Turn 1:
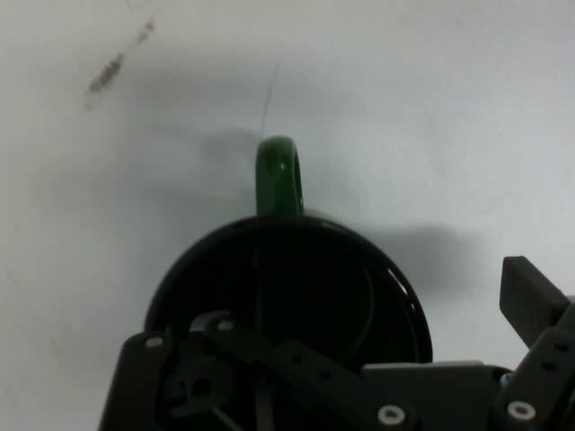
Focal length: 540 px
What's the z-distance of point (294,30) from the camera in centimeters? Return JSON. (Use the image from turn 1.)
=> {"result_cm": 23.1}
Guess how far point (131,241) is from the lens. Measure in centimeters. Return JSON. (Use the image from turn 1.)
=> {"result_cm": 24.1}
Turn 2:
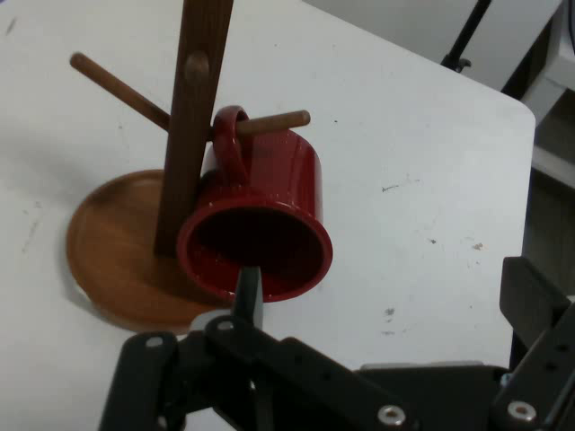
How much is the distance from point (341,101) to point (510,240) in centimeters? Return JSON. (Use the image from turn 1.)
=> {"result_cm": 9.8}
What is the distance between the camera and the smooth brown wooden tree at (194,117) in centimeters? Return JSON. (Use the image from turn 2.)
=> {"result_cm": 30.6}
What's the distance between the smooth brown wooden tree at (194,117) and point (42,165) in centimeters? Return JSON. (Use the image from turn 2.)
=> {"result_cm": 21.6}
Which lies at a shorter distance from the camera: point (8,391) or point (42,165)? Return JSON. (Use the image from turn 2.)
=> {"result": "point (8,391)"}
